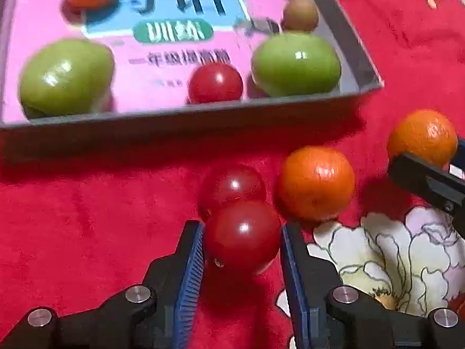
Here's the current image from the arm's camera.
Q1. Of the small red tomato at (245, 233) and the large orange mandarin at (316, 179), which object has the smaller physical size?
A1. The small red tomato

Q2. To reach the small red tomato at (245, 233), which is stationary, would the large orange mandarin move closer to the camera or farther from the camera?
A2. Closer

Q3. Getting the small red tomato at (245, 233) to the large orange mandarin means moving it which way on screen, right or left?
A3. Right

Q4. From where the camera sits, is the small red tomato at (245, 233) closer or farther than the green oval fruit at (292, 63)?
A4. Closer

